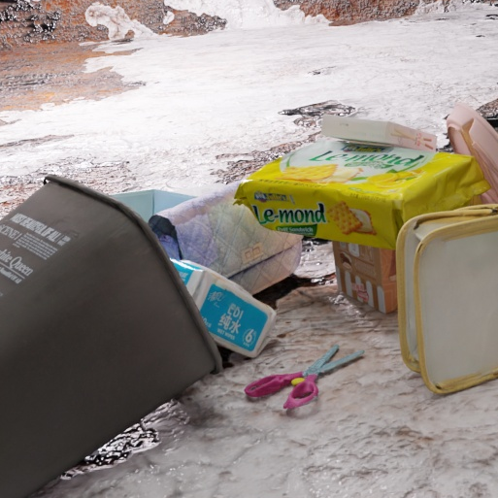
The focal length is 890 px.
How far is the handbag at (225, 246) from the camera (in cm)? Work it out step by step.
Edges: (180, 203), (279, 281)
Actual size parallel to the image plane: about 14.7 cm
Size in pixels = sqrt((279 - 180)^2 + (281 - 203)^2) = 126 px
Depth = focal length * actual size / size in pixels = 890 * 14.7 / 126 = 103.8 cm
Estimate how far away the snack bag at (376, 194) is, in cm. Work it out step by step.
Edges: (243, 181), (466, 205)
Actual size parallel to the image plane: about 24.4 cm
Size in pixels = sqrt((466 - 243)^2 + (205 - 181)^2) = 224 px
Depth = focal length * actual size / size in pixels = 890 * 24.4 / 224 = 96.9 cm
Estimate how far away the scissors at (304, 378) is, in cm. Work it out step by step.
Edges: (251, 398), (360, 350)
Actual size parallel to the image plane: about 11.8 cm
Size in pixels = sqrt((360 - 251)^2 + (398 - 350)^2) = 119 px
Depth = focal length * actual size / size in pixels = 890 * 11.8 / 119 = 88.3 cm
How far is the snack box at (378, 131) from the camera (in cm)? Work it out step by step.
Edges: (320, 126), (436, 140)
Actual size parallel to the image plane: about 14.0 cm
Size in pixels = sqrt((436 - 320)^2 + (140 - 126)^2) = 117 px
Depth = focal length * actual size / size in pixels = 890 * 14.0 / 117 = 106.5 cm
